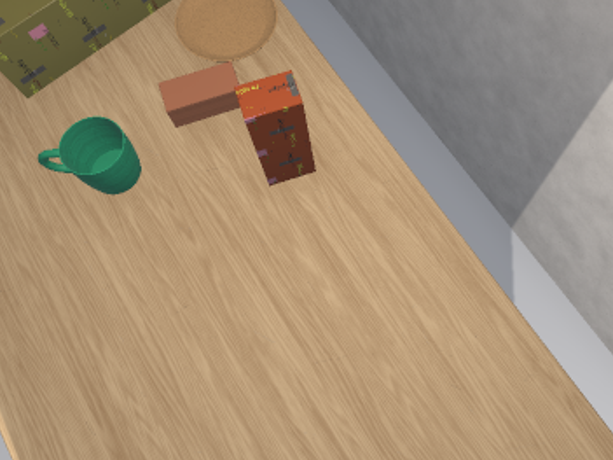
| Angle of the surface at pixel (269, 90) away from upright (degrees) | 90 |
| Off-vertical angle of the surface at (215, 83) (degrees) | 90 |
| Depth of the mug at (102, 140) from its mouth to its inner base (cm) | 7 |
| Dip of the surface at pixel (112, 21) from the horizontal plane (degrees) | 90 |
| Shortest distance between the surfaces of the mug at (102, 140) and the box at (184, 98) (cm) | 5 |
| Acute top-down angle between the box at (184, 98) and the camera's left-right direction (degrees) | 18 |
